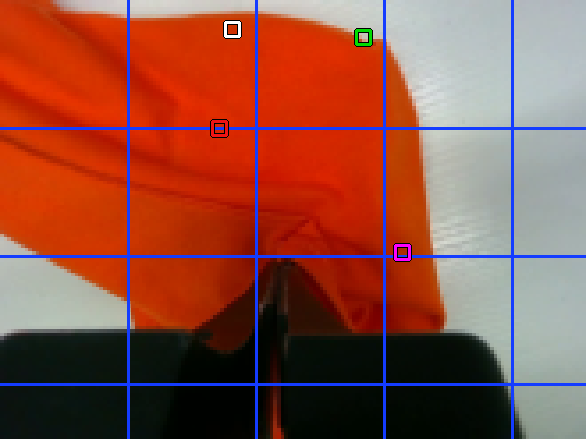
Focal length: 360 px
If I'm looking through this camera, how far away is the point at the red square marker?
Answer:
17 cm
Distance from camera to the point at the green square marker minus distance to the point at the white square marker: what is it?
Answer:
3 cm
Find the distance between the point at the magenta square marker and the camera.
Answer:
16 cm
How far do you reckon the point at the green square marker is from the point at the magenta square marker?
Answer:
11 cm
